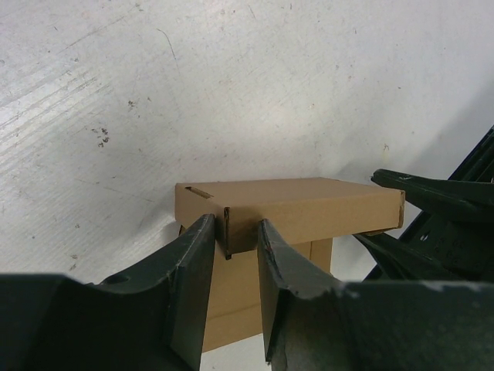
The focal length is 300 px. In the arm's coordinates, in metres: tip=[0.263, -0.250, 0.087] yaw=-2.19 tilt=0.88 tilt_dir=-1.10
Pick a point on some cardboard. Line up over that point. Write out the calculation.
Cardboard: pixel (314, 209)
Where the gripper would land: (235, 223)
Offset right in the image ≈ 0.045 m
Offset up in the image ≈ 0.005 m
Image right, in the arm's axes = (cos(yaw), sin(yaw)) = (cos(-2.19), sin(-2.19)) = (-0.580, -0.814)
Image up, in the arm's axes = (-sin(yaw), cos(yaw)) = (0.814, -0.580)
Move = offset right × image right + offset up × image up = 0.045 × (-0.580, -0.814) + 0.005 × (0.814, -0.580) = (-0.022, -0.040) m
Target = tip + move = (0.263, -0.250) + (-0.022, -0.040) = (0.241, -0.290) m
Length of the move = √((-0.022)² + (-0.040)²) = 0.046 m
Lined up to begin with (within 0.02 m)? 0.046 ≥ 0.02, so no
